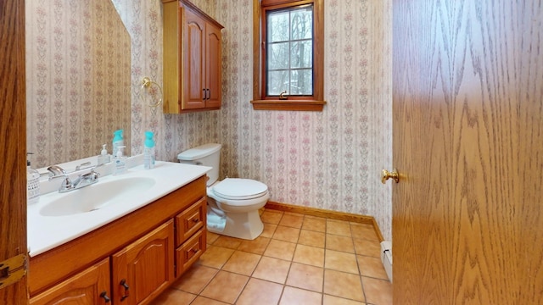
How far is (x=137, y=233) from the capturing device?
1.12m

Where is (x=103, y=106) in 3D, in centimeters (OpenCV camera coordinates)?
(-100, -28, 148)

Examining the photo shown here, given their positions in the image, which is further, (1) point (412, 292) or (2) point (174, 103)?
(2) point (174, 103)

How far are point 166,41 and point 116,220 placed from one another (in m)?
1.46

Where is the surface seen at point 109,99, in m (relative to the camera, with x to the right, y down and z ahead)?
(-0.99, -0.32, 1.52)

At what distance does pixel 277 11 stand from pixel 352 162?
68.3 inches

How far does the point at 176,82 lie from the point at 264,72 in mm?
1051

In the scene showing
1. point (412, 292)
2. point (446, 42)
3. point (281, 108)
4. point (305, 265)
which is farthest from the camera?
point (281, 108)

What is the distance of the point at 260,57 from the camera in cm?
260

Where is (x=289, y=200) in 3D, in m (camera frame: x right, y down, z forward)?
(0.19, 0.51, 2.66)

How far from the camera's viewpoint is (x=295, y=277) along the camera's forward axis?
5.40ft

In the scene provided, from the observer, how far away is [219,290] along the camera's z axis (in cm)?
152

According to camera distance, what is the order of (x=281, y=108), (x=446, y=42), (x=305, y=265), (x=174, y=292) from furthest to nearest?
(x=281, y=108) → (x=305, y=265) → (x=174, y=292) → (x=446, y=42)

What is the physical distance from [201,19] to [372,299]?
2.39 m

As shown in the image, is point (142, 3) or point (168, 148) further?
point (168, 148)

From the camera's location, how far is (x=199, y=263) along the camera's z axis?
1.80 metres

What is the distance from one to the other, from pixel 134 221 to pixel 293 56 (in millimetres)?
2132

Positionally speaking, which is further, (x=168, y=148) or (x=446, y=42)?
(x=168, y=148)

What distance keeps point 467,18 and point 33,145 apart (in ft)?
5.30

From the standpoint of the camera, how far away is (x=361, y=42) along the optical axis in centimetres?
226

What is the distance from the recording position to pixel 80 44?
1.32 m

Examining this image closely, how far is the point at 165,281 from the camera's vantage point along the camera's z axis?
4.38ft

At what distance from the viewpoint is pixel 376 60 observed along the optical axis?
7.23 feet
